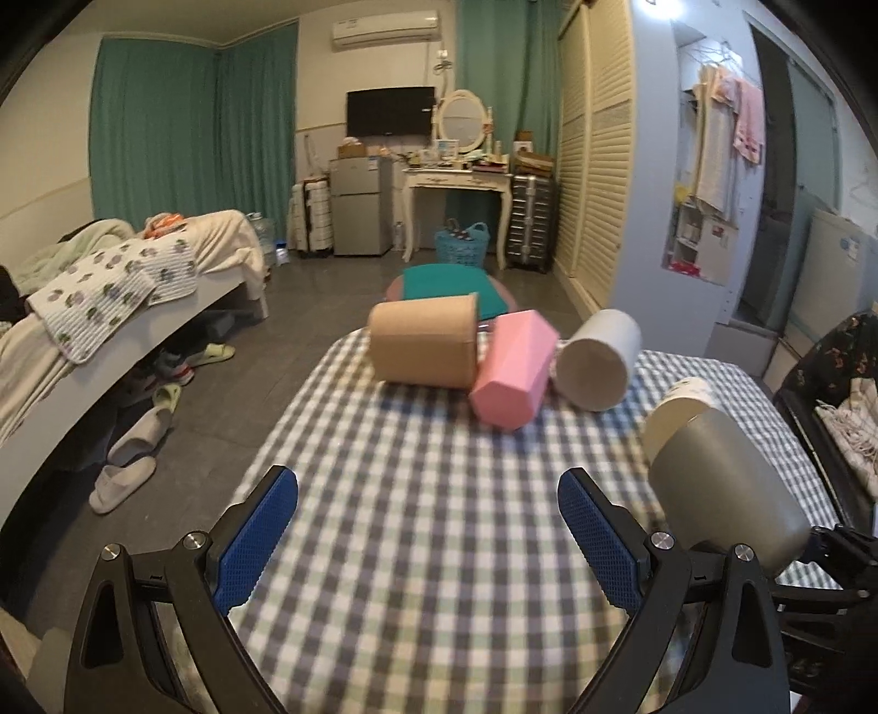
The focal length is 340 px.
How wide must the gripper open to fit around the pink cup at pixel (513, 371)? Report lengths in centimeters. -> 5.7 cm.
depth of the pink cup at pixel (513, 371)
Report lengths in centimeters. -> 24.5 cm.
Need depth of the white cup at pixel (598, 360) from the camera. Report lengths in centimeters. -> 25.5 cm.
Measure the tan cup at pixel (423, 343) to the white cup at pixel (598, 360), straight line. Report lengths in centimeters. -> 14.6 cm.
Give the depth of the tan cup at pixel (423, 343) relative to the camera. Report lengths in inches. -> 10.4 in.
